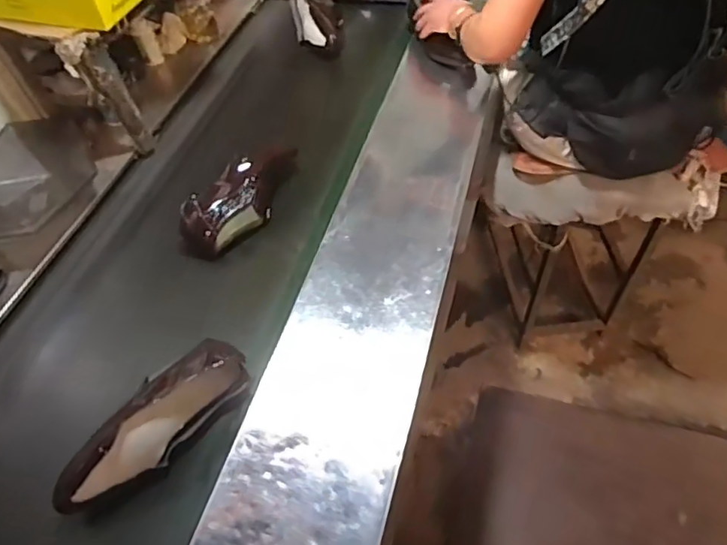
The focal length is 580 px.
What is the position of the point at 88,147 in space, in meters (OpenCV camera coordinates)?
(-0.773, -0.354, 1.699)

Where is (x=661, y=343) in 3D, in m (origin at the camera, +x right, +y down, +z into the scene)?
(0.991, 0.236, 1.844)

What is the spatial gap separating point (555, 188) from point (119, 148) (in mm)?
1280

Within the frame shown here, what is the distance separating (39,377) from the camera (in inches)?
45.35

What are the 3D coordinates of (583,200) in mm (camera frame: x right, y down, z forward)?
(492, -160, 1250)

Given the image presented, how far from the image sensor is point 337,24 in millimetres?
1801

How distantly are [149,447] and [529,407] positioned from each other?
1.237 metres

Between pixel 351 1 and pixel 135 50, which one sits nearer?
pixel 351 1

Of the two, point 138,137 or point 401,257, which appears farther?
point 138,137

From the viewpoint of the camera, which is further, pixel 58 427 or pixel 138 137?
pixel 138 137

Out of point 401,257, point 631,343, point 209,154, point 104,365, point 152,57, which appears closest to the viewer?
point 401,257

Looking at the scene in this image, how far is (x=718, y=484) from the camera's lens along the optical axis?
156.9 cm

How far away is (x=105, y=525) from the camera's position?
0.824m

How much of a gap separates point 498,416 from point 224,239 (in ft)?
3.383

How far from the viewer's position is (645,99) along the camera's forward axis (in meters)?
1.017

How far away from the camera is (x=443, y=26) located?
1435 millimetres

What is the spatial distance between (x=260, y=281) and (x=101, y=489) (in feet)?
1.490

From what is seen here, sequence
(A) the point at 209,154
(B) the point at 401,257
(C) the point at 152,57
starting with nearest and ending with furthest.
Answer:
(B) the point at 401,257
(A) the point at 209,154
(C) the point at 152,57

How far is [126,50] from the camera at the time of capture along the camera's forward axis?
7.000 feet

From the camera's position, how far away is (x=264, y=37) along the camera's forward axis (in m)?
2.072

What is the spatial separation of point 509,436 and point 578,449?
21.6 centimetres

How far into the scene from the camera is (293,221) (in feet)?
4.079

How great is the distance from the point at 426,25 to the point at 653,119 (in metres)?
0.695
